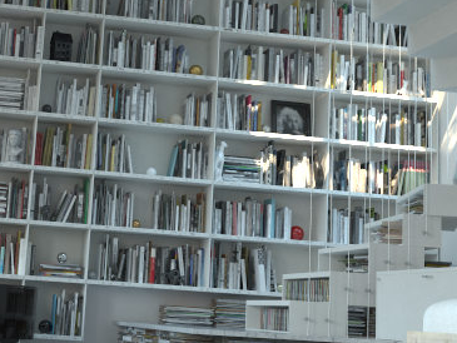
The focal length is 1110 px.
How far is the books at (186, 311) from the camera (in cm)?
771.4
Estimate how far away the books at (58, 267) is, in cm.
755.7
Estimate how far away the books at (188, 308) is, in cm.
771.7
